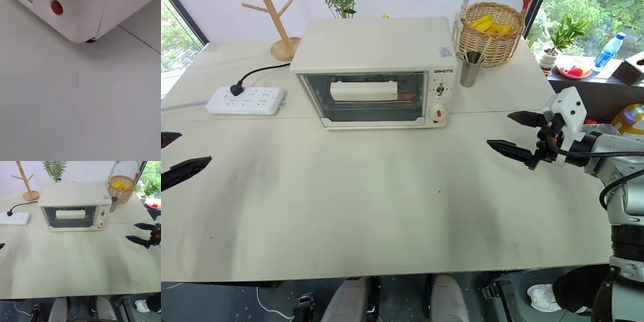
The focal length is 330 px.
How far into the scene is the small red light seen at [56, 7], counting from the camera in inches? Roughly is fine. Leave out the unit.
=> 10
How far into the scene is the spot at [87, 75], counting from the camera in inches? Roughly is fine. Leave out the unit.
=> 11
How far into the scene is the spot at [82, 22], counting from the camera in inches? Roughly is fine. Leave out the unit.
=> 10
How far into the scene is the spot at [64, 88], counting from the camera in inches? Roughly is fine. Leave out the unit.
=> 11
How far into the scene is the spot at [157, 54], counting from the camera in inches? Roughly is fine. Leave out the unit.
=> 13
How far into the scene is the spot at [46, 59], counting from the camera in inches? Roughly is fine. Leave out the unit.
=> 12
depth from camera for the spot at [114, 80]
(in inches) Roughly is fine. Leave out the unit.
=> 11
